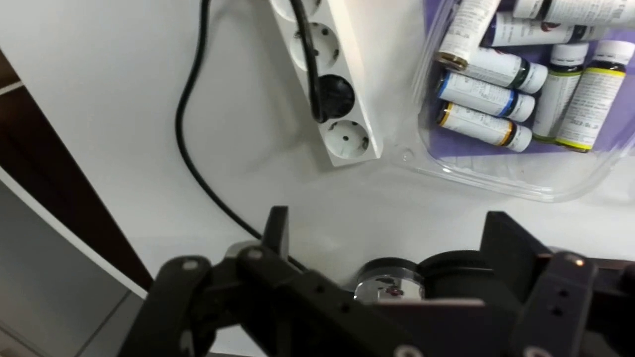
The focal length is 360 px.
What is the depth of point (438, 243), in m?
0.424
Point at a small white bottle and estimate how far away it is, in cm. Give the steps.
Location: (479, 123)
Edge pixels: (440, 114), (530, 141)
Apparent size = sqrt((530 - 440)^2 + (141 - 114)^2) = 94 px
True size ≈ 7.7 cm
Distance = focal length * true size / apparent size = 360 * 7.7 / 94 = 29.5 cm
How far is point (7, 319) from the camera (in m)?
0.876
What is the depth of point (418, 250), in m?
0.438
